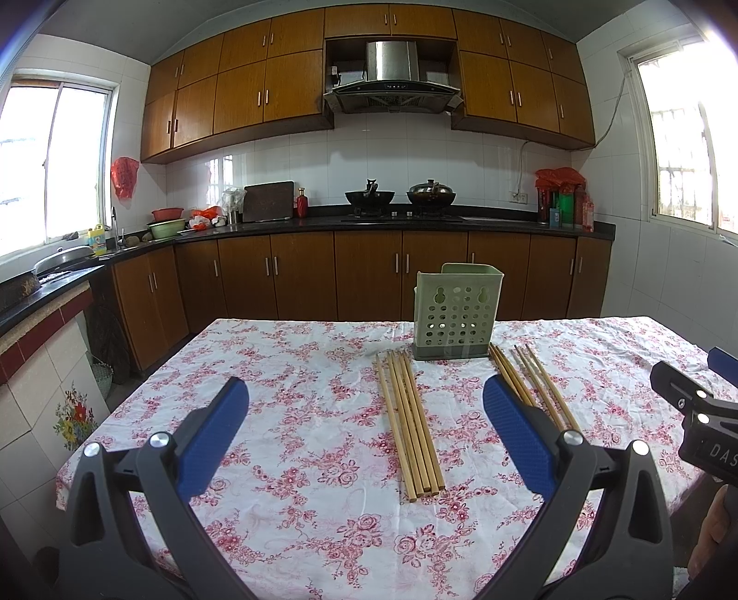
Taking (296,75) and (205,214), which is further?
(205,214)

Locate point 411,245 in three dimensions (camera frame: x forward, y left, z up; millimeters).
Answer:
(1493, -234, 300)

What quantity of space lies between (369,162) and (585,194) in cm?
164.9

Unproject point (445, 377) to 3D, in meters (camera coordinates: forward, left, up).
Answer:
(0.381, -0.110, -0.108)

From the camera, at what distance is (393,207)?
5.874 feet

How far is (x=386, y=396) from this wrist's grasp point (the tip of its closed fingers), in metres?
0.228

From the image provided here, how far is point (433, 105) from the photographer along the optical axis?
1.544 meters

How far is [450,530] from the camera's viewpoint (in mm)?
165

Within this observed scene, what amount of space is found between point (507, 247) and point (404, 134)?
1092 mm

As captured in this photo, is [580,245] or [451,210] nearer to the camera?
[580,245]

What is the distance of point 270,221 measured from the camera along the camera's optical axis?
1851 millimetres

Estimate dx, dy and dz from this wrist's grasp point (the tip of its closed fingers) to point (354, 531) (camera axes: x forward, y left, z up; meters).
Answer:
(0.039, 0.011, -0.148)

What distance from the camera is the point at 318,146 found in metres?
1.840

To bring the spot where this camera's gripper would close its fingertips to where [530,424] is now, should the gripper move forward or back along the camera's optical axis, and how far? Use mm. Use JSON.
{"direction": "back", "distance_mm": 55}

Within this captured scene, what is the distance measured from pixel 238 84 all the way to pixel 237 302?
151.4 cm

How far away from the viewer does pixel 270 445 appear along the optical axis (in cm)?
26.0

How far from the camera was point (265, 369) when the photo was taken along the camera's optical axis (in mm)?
401

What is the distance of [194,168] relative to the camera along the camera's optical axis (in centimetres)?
190.8

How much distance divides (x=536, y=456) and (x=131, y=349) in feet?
5.961

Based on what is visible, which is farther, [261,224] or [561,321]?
[261,224]

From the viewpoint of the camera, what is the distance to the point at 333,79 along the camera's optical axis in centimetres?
157.6

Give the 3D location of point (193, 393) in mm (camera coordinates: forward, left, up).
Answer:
(328, 245, -129)

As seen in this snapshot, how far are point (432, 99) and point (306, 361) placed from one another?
177.9cm

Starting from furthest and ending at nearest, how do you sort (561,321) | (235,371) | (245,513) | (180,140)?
(180,140) → (561,321) → (235,371) → (245,513)

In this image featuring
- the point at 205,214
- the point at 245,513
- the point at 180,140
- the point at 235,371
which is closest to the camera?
the point at 245,513

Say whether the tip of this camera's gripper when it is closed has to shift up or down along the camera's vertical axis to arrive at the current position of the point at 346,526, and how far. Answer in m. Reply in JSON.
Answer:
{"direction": "down", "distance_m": 0.147}

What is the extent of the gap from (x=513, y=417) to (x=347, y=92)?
180.0cm
